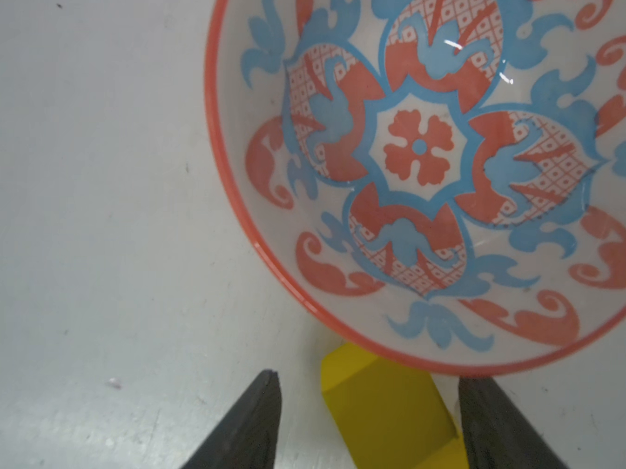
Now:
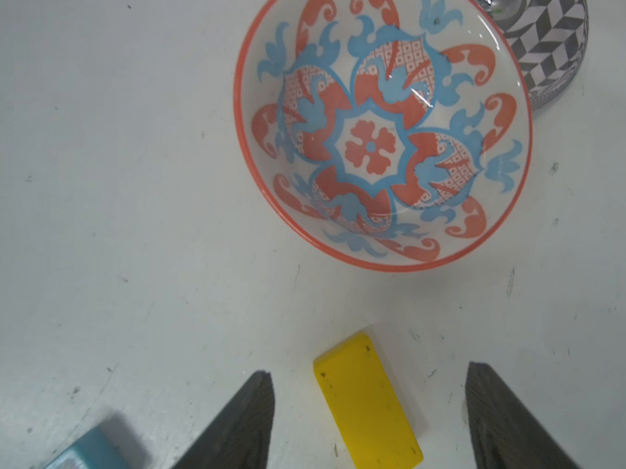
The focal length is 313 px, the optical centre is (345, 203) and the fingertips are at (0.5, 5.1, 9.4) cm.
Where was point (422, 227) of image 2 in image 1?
[523, 264]
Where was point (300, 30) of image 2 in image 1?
out of view
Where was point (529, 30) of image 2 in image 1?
out of view
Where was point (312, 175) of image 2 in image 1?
[345, 204]
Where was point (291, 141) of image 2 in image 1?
[309, 163]
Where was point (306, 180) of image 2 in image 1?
[339, 217]
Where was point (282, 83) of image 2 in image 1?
[285, 81]
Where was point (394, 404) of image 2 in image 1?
out of view
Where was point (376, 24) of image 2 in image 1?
out of view
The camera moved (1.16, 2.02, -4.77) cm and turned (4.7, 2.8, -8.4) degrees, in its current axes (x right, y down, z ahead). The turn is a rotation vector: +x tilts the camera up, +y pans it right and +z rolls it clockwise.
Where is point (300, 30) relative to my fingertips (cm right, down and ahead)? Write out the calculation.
Match in image 1: out of view, so can't triangulate
Estimated depth ≈ 13.6 cm
Right of the camera ≈ -2.0 cm
Down from the camera ≈ -7.0 cm
From the fingertips = (right, down, depth) − fingertips = (-2.0, -7.0, 13.6) − (0.5, 5.1, 9.4) = (-2.5, -12.1, 4.2) cm
If I closed now, would that point be between the fingertips? no
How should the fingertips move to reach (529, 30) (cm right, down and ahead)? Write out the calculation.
Match in image 1: out of view, so can't triangulate
Estimated depth ≈ 19.7 cm
Right of the camera ≈ 11.5 cm
Down from the camera ≈ -10.2 cm
From the fingertips = (right, down, depth) − fingertips = (11.5, -10.2, 19.7) − (0.5, 5.1, 9.4) = (11.0, -15.3, 10.3) cm
If I closed now, would that point be between the fingertips? no
